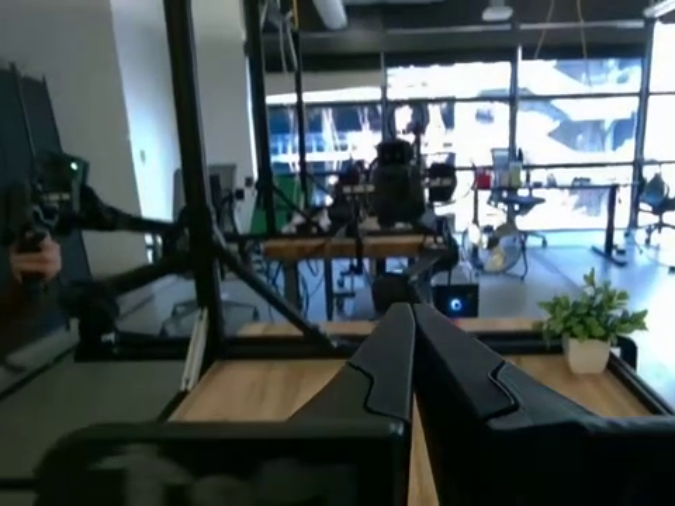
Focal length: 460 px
**Question:** does point [599, 21] sit further than 10 m away from the lens
**Answer:** no

**Question:** What's the depth to point [592, 144]?
**Answer:** roughly 4.55 m

**Question:** Looking at this photo, is point [661, 402] or point [416, 107] farther from where the picture was taken?
**Answer:** point [416, 107]

